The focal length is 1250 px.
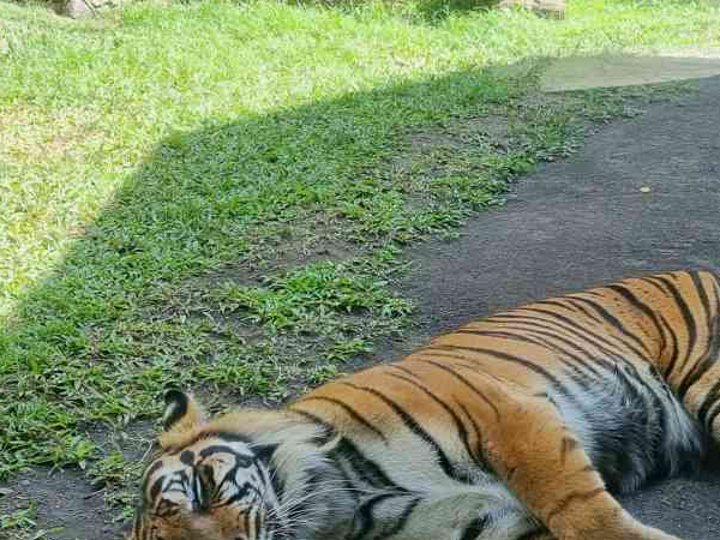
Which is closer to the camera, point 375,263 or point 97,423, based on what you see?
point 97,423

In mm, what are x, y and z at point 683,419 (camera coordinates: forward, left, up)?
(3665, -942, -436)

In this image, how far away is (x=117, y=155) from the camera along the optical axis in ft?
22.0

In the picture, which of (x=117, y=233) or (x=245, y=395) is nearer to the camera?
(x=245, y=395)

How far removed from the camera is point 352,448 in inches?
130

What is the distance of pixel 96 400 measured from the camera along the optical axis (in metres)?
4.23

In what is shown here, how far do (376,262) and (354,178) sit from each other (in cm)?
114

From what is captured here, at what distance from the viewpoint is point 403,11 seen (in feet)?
33.7

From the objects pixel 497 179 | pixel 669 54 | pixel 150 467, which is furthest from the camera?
pixel 669 54

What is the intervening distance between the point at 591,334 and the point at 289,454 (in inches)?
43.7

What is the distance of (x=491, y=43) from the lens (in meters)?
9.20

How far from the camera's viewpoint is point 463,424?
3.31 metres

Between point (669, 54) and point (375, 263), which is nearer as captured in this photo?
point (375, 263)

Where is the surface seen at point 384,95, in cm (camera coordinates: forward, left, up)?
(782, -15, 109)

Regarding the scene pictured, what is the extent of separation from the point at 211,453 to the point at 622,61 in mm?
6331

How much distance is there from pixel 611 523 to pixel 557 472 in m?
0.19

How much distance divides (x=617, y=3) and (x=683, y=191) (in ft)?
18.3

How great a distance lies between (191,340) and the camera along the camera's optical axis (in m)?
4.66

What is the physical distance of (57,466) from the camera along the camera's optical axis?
384 centimetres

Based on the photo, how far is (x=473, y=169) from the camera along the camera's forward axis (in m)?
6.46

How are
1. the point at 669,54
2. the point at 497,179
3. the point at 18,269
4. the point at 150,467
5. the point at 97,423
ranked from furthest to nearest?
the point at 669,54
the point at 497,179
the point at 18,269
the point at 97,423
the point at 150,467

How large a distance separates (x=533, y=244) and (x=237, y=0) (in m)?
5.64

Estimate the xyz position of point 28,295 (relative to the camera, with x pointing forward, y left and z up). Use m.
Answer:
(5.02, 1.34, -0.10)
